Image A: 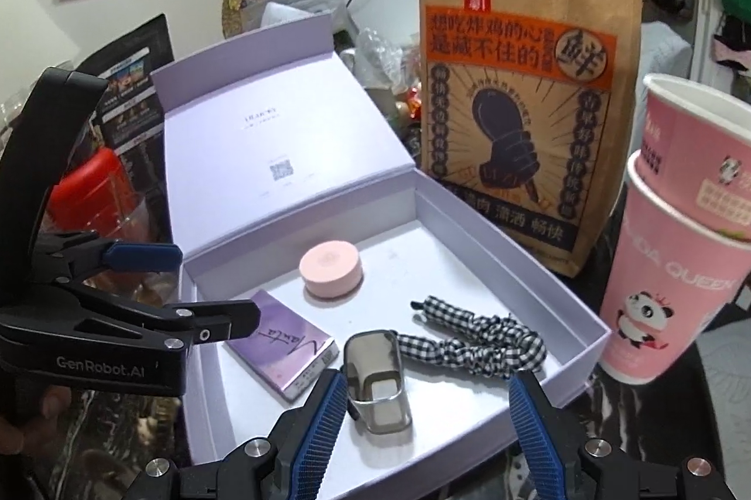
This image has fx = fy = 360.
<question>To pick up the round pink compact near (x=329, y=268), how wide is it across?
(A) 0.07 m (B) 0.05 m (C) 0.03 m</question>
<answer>B</answer>
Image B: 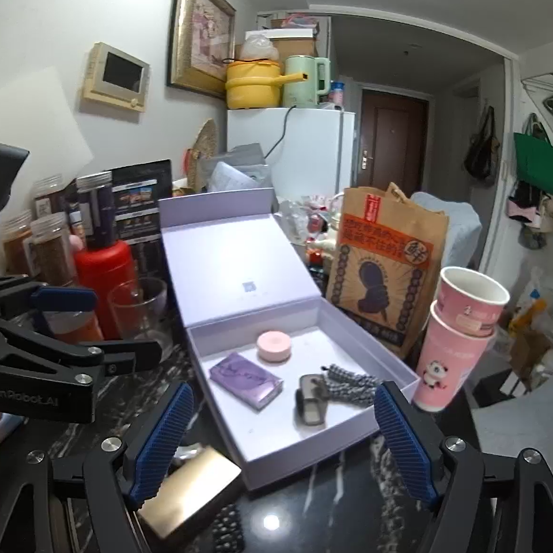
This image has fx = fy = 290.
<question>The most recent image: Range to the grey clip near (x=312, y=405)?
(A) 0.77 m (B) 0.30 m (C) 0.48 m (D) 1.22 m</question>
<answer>B</answer>
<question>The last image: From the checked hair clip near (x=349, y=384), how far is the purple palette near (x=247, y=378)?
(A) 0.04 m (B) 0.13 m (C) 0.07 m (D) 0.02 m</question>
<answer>B</answer>
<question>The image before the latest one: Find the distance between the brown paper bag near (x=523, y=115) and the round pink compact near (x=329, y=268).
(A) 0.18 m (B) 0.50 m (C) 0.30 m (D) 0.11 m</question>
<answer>A</answer>
